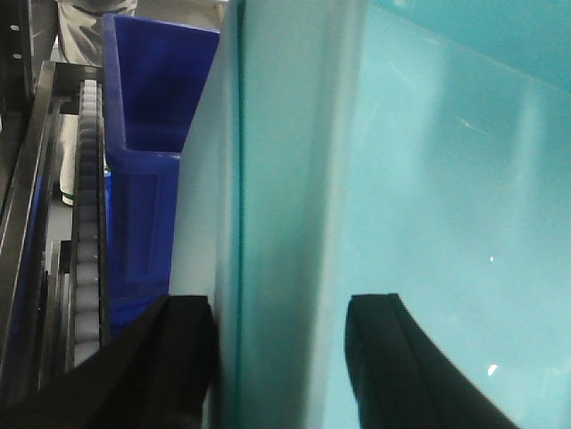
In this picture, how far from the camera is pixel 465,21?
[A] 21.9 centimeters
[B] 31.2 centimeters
[A] 21.9 centimeters
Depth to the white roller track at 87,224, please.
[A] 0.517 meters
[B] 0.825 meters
[A] 0.517 meters
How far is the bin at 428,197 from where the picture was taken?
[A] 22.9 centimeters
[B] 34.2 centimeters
[A] 22.9 centimeters
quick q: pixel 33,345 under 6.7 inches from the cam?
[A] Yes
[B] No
[B] No
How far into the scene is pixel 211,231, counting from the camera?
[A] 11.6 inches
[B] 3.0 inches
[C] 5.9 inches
[C] 5.9 inches
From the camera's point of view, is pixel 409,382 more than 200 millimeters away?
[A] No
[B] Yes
[A] No
